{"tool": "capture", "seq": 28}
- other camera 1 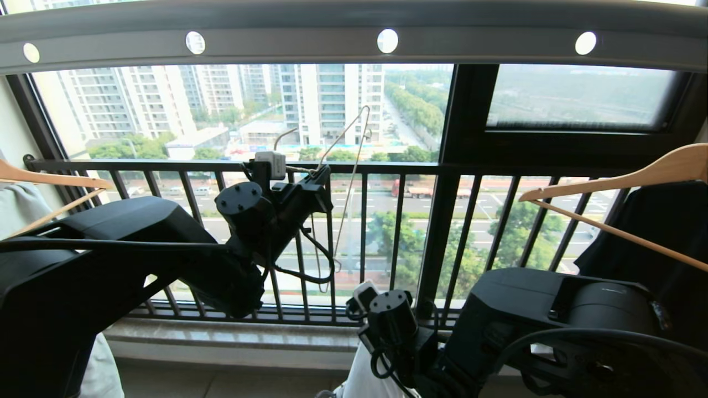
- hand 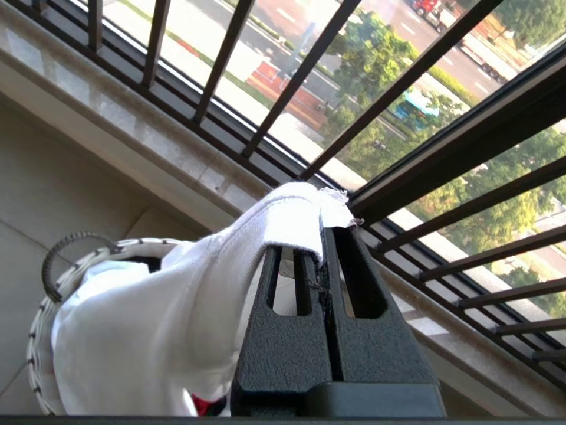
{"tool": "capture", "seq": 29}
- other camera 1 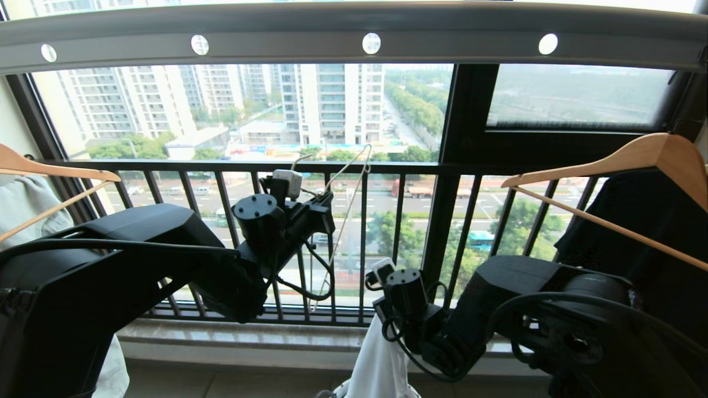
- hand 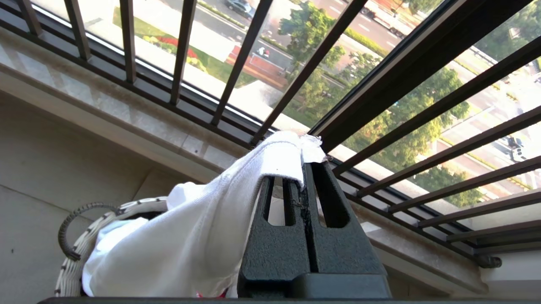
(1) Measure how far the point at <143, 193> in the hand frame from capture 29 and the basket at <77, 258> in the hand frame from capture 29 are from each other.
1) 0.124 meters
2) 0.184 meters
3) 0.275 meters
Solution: 3) 0.275 meters
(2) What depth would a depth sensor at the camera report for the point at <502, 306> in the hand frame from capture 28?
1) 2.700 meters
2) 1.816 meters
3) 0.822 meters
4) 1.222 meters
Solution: 3) 0.822 meters
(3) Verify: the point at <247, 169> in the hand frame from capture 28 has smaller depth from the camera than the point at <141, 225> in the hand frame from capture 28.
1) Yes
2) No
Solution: 1) Yes
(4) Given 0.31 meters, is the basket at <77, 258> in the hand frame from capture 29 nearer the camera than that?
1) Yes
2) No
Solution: 2) No
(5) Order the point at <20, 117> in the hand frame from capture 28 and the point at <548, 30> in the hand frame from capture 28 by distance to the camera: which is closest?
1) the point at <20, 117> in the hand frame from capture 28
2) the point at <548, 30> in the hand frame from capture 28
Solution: 2) the point at <548, 30> in the hand frame from capture 28
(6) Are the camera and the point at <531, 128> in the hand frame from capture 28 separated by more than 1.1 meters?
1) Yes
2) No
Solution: 2) No
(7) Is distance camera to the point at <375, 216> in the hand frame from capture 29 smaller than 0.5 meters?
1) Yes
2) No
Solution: 2) No
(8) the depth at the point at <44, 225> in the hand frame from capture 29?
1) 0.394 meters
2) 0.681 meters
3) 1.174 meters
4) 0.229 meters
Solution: 2) 0.681 meters
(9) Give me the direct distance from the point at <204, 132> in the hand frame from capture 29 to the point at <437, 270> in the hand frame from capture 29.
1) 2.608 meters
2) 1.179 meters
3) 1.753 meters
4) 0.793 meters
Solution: 4) 0.793 meters
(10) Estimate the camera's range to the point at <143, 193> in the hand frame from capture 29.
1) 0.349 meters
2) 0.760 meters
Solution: 2) 0.760 meters
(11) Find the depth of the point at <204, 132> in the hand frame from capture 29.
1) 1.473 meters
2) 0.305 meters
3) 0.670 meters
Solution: 3) 0.670 meters
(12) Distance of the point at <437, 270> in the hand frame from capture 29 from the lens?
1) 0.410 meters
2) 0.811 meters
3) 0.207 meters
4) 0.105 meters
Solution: 2) 0.811 meters
